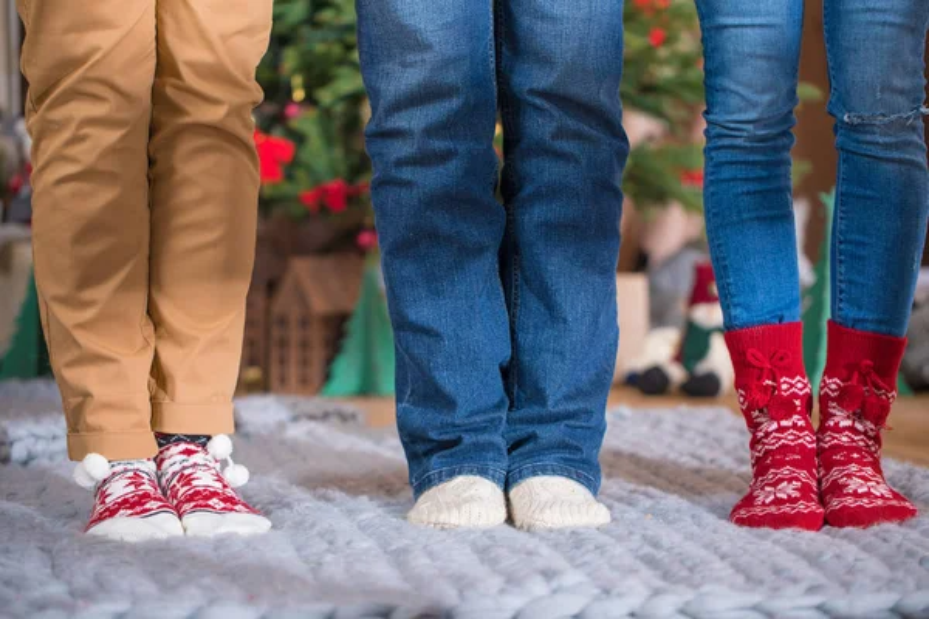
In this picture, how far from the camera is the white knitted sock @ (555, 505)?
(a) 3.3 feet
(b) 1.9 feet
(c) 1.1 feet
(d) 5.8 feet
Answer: (d) 5.8 feet
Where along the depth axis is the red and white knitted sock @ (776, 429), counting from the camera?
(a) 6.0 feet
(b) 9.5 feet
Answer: (a) 6.0 feet
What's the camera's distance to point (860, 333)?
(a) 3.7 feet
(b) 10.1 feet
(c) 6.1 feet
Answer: (c) 6.1 feet
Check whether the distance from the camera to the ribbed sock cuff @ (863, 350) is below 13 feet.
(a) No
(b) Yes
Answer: (b) Yes
